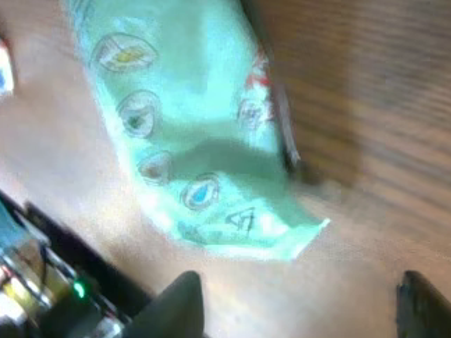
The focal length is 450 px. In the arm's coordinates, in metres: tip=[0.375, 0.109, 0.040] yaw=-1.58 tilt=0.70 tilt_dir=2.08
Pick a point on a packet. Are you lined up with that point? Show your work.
Packet: at (174, 59)
Where the gripper would land if it went straight down: (400, 157)
Offset right in the picture: about -0.057 m
Offset up in the picture: about 0.023 m
Picture right, in the arm's axes = (cos(yaw), sin(yaw)) = (cos(-1.58), sin(-1.58)) = (-0.009, -1.000)
Picture up, in the arm's axes = (-sin(yaw), cos(yaw)) = (1.000, -0.009)
Move = offset right * picture right + offset up * picture up = -0.057 * (-0.009, -1.000) + 0.023 * (1.000, -0.009) = (0.024, 0.057) m
Target = tip + move = (0.375, 0.109) + (0.024, 0.057) = (0.399, 0.166) m
Length of the move = sqrt(0.024^2 + 0.057^2) = 0.062 m
Lined up (within 0.02 m)? 0.062 >= 0.02, so no
